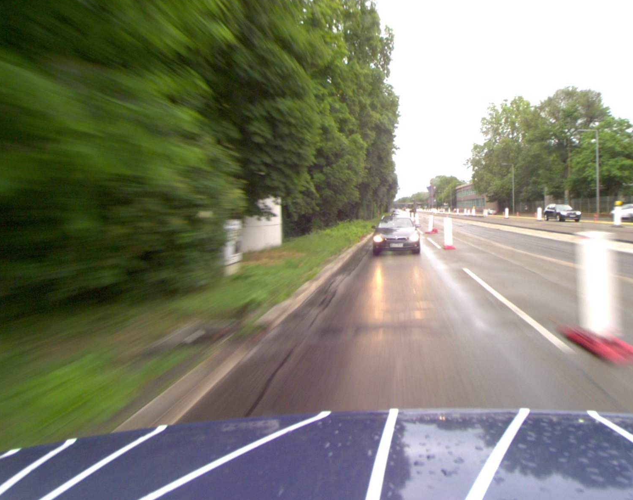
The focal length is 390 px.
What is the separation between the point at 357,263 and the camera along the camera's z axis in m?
13.0

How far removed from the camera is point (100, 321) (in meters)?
6.68

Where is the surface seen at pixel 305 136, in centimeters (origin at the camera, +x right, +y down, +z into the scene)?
(-23, -350, 1193)

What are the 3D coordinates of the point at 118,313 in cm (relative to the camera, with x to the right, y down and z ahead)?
(-302, 96, 706)

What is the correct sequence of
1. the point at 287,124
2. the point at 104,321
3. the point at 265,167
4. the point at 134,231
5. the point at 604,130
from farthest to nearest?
the point at 604,130
the point at 265,167
the point at 287,124
the point at 104,321
the point at 134,231

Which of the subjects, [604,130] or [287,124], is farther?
[604,130]

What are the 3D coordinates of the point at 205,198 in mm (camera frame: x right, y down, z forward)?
(-1806, -916, 7105)

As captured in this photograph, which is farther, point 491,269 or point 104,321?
point 491,269

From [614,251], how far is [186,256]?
14.4 m

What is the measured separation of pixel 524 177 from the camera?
7160 cm

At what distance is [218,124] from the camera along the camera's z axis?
444 inches

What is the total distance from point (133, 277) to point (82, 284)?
61.9 inches

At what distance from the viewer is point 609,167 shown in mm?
39264

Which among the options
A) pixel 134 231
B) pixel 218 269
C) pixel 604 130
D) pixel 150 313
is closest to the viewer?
pixel 134 231

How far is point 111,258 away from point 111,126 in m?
2.14

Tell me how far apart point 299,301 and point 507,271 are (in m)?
6.35

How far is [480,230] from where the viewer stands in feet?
94.6

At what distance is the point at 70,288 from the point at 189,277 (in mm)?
1541

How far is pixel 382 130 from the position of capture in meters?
44.4

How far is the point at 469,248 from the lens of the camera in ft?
55.0

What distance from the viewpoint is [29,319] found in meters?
7.34

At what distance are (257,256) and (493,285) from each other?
10.3m

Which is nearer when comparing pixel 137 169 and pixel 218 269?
pixel 137 169
